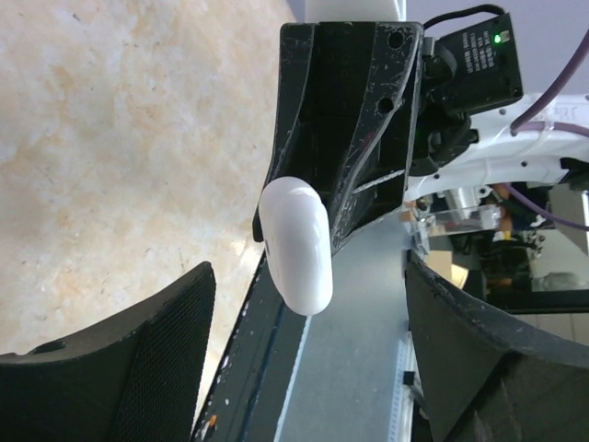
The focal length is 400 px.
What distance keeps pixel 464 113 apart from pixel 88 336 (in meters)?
0.302

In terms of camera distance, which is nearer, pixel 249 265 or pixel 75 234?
pixel 75 234

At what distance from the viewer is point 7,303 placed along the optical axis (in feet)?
0.875

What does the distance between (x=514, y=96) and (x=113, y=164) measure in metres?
0.315

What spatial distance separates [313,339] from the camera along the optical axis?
56.2cm

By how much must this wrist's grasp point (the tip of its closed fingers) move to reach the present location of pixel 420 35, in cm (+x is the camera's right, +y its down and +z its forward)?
(5.5, -11.1, 4.4)

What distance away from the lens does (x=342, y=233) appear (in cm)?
19.6

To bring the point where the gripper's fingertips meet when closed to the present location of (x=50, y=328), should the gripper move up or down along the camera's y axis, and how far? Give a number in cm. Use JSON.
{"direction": "down", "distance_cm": 5.6}

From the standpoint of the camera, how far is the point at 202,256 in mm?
418

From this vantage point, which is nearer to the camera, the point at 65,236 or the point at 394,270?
the point at 65,236

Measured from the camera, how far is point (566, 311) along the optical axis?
373.6 centimetres

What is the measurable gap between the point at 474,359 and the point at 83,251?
0.306 meters

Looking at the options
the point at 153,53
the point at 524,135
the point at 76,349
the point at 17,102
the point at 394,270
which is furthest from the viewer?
the point at 394,270

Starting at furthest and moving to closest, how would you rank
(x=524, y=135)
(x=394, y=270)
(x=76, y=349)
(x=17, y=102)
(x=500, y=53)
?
(x=394, y=270) → (x=524, y=135) → (x=17, y=102) → (x=500, y=53) → (x=76, y=349)

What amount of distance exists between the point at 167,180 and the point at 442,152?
25.7cm

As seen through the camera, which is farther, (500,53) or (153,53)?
(153,53)

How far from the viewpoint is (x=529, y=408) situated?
63 millimetres

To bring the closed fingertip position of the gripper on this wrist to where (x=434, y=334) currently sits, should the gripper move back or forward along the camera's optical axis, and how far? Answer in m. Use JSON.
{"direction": "back", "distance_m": 0.037}

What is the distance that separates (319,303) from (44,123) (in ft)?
0.849

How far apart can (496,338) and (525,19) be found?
2.350 ft

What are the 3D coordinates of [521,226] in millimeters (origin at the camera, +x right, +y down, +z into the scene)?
(826, 19, 1404)

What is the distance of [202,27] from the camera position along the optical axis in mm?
468

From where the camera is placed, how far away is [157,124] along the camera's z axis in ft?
1.285

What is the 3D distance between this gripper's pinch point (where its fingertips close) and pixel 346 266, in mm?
541

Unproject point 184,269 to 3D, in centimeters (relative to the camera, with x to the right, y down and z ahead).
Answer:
(-10.7, 4.7, 39.5)

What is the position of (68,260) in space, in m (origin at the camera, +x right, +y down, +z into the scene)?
(-0.169, 0.029, 0.304)

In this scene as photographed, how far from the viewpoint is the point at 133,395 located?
8.2cm
